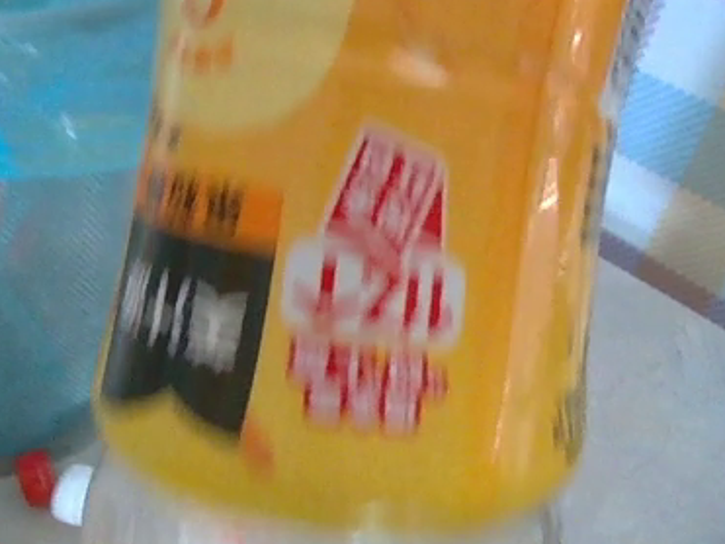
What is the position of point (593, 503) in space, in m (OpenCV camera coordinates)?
(0.161, 0.162, 0.520)

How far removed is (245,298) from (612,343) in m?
0.651

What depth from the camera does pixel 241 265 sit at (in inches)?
2.81

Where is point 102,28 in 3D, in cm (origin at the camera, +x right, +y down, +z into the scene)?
(-10.5, -9.8, 32.2)

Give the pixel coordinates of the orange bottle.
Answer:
(366, 214)

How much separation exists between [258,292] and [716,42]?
2.522ft

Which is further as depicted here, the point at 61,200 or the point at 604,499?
the point at 604,499

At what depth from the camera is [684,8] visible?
733 millimetres

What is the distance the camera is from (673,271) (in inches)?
32.48

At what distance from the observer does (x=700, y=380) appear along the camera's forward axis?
0.656 meters

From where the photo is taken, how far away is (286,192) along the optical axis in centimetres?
7.0

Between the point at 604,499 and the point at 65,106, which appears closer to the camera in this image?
the point at 65,106

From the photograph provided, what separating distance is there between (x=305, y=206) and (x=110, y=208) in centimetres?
34.7

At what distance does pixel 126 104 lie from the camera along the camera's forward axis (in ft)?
1.134

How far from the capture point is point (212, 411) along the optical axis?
73 mm

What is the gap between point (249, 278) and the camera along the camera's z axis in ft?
0.233
